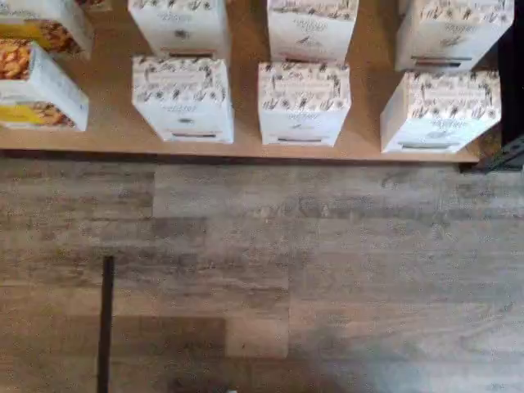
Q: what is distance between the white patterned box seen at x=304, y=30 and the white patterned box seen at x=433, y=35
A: 7.3 inches
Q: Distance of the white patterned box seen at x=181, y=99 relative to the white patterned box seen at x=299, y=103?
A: 6.1 inches
